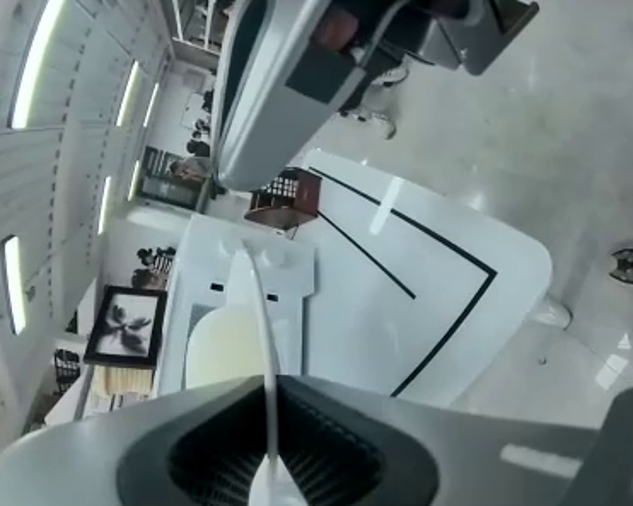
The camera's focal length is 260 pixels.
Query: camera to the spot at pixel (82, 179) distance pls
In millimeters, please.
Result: 3019
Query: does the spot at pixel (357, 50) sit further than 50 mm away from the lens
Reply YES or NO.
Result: YES
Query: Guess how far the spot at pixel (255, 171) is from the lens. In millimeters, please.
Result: 100
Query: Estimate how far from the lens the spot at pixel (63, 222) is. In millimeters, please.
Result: 2764
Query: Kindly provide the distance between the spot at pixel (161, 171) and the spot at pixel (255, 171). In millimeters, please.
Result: 5739
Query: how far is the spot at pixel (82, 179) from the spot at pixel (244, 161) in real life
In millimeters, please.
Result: 4819
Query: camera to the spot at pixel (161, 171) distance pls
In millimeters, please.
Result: 4592
